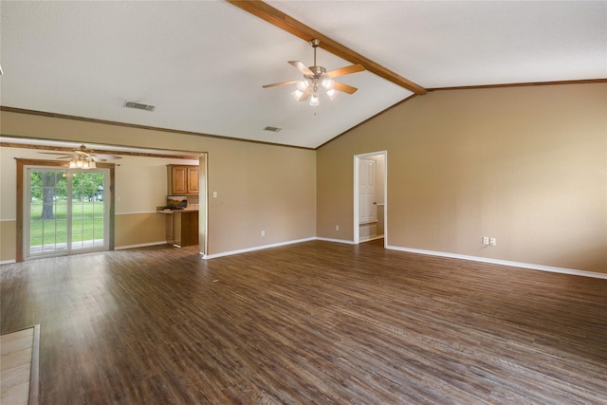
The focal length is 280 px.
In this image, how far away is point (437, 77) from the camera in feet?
15.5

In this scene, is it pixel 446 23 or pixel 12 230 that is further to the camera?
pixel 12 230

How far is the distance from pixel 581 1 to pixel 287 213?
5977 millimetres

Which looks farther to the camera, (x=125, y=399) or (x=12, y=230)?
(x=12, y=230)

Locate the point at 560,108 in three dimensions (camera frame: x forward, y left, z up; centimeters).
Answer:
(442, -404, 148)

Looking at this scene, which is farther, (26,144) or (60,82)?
(26,144)

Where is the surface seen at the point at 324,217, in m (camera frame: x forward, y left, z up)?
(7.75, -0.59, -0.42)

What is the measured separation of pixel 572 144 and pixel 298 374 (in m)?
5.25

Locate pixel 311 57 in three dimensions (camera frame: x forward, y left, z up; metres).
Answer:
(3.88, -0.11, 2.01)

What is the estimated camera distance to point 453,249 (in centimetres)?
554

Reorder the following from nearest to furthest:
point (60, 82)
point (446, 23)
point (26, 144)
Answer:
point (446, 23)
point (60, 82)
point (26, 144)

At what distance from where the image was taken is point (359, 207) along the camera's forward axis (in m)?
7.24

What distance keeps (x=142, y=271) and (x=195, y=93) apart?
3151 mm

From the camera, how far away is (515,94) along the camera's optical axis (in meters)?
4.79

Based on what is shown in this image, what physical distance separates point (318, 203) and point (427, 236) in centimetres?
307

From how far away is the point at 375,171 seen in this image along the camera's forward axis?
7832 mm

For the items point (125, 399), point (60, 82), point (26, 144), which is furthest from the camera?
point (26, 144)

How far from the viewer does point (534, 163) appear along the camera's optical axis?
15.3 ft

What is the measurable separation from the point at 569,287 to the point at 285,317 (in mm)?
3910

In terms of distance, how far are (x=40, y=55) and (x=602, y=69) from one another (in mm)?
6790

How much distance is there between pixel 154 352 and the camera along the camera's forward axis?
7.85 feet

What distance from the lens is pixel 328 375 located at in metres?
2.08

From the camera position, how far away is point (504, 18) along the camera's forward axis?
270 centimetres
